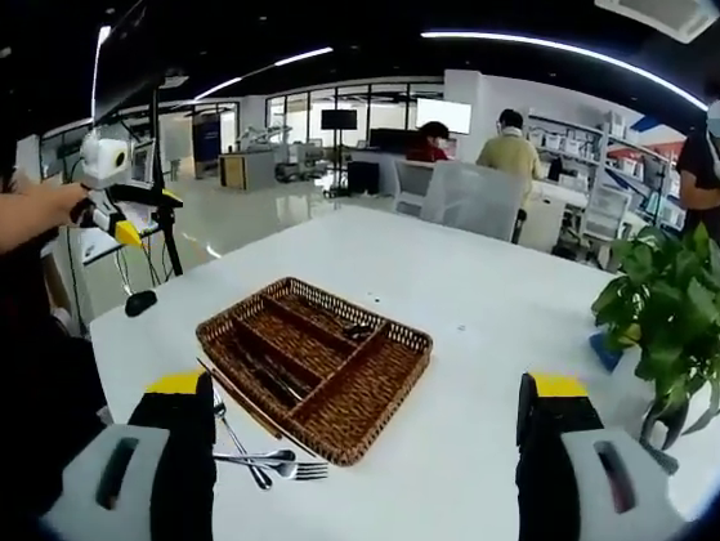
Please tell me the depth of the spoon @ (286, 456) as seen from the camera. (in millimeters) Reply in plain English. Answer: In this image, the depth of the spoon @ (286, 456) is roughly 294mm.
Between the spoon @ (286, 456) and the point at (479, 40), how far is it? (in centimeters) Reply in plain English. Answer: The distance of the point at (479, 40) from the spoon @ (286, 456) is about 502.9cm.
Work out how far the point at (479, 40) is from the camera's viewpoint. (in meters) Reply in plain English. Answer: The camera is separated from the point at (479, 40) by 2.818m.
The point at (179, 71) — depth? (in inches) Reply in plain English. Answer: The camera sees the point at (179, 71) at a depth of 137.2in.
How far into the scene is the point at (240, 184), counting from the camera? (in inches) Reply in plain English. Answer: The distance from the camera to the point at (240, 184) is 192.4in.
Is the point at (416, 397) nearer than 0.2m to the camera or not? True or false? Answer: false
